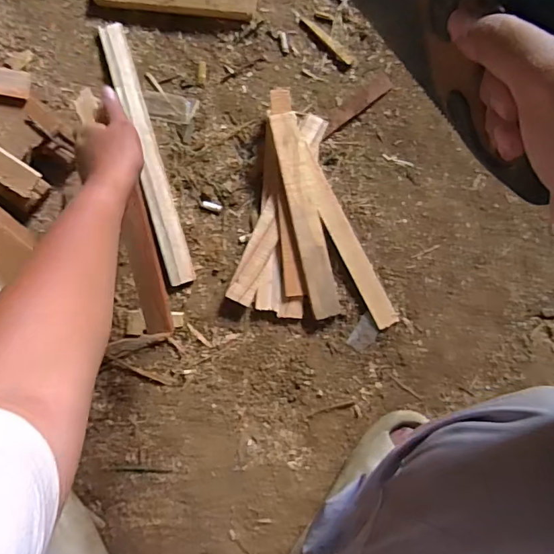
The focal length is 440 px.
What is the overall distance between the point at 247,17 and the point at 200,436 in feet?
2.030

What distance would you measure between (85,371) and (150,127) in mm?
425

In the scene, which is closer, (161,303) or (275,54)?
(161,303)

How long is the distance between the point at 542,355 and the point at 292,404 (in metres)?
0.365

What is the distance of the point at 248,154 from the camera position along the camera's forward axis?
0.652m

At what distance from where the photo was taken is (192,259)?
65.4 centimetres

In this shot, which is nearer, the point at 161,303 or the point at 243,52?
the point at 161,303

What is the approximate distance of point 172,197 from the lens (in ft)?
2.145

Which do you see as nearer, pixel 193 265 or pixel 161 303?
pixel 161 303

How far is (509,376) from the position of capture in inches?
25.98

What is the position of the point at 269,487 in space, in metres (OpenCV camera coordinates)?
(-0.010, 0.292, 0.662)

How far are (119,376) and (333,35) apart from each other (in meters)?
0.600

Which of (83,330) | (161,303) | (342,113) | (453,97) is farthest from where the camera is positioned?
(342,113)

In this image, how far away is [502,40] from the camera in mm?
180

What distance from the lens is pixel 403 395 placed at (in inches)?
26.08

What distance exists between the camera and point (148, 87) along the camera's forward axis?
26.05 inches

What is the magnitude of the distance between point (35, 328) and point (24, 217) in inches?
15.27

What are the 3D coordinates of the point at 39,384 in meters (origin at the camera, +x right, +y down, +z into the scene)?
(-0.156, 0.069, 0.303)

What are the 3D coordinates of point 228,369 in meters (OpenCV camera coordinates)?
(-0.070, 0.130, 0.661)

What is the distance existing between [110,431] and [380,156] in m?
0.562

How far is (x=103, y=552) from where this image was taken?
25.61 inches

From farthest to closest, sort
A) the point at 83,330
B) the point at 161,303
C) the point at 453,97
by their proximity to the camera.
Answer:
the point at 161,303, the point at 83,330, the point at 453,97

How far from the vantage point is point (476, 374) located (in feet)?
2.167
